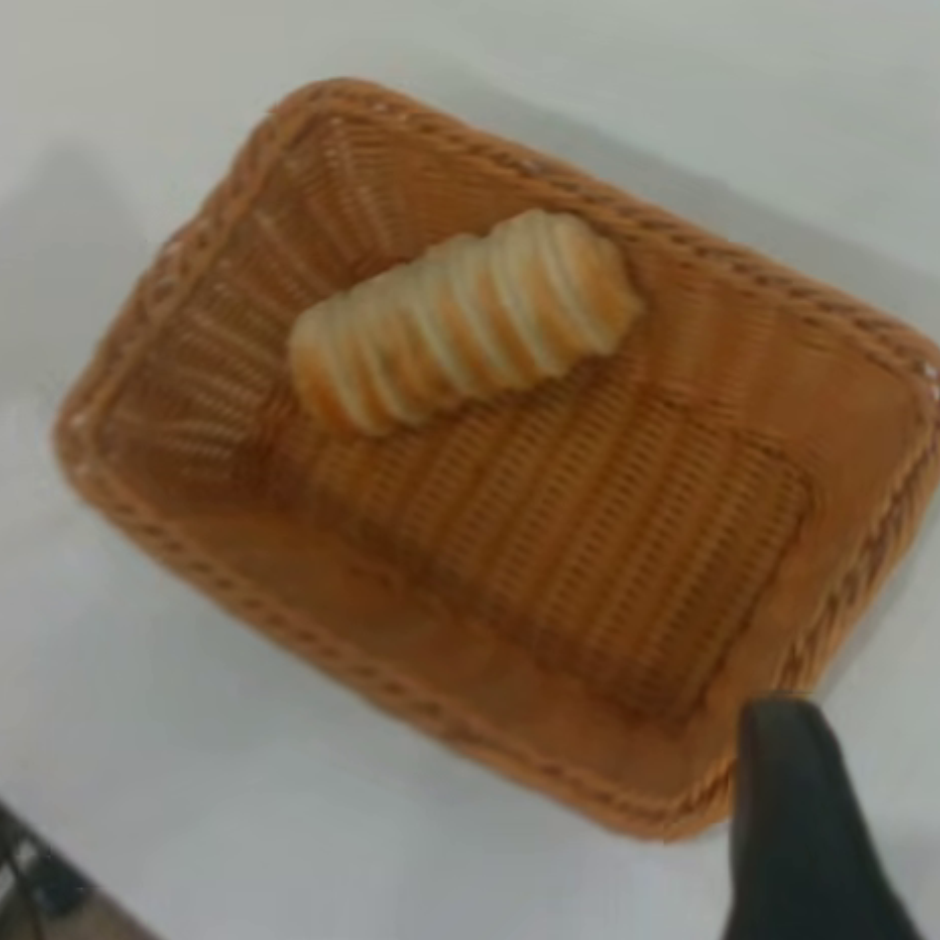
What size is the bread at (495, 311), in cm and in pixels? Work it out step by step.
Physical size ~ 14.0 cm
Opposite edges: (298, 388), (621, 262)
Apparent size = sqrt((621 - 298)**2 + (388 - 262)**2) = 347 px
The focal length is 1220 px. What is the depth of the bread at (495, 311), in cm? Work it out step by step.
Distance from the camera = focal length * physical size / apparent size = 1220 * 14.0 / 347 = 49.2 cm
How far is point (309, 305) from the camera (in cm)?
53.0
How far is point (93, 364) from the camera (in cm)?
47.2
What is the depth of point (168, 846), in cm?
50.8
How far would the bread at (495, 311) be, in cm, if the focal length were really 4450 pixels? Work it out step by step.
Distance from the camera = focal length * physical size / apparent size = 4450 * 14.0 / 347 = 179.5 cm
